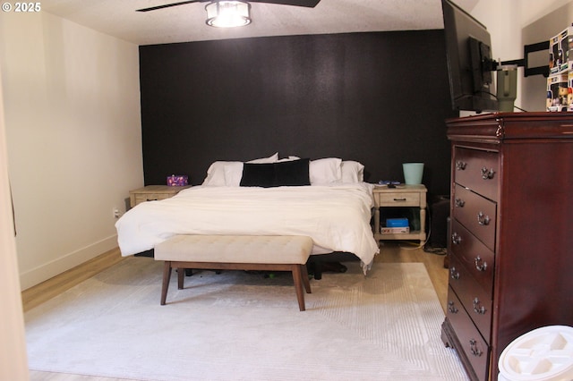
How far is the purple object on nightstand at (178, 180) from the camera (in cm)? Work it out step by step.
Opposite edges: (166, 180), (188, 180)
True size ≈ 25.7 cm
Size in pixels = 188 − 166 = 22 px
Focal length ≈ 440 px
Depth = focal length × true size / size in pixels = 440 × 25.7 / 22 = 514.0 cm
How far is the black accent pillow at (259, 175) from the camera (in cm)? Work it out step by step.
Opposite edges: (241, 175), (275, 175)
True size ≈ 35.4 cm
Size in pixels = 275 − 241 = 34 px
Depth = focal length × true size / size in pixels = 440 × 35.4 / 34 = 458.1 cm
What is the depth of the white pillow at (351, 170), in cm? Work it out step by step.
Opposite edges: (341, 171), (364, 171)
True size ≈ 24.9 cm
Size in pixels = 364 − 341 = 23 px
Depth = focal length × true size / size in pixels = 440 × 24.9 / 23 = 476.3 cm
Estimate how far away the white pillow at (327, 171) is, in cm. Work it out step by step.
Opposite edges: (309, 171), (341, 171)
True size ≈ 34.5 cm
Size in pixels = 341 − 309 = 32 px
Depth = focal length × true size / size in pixels = 440 × 34.5 / 32 = 474.4 cm
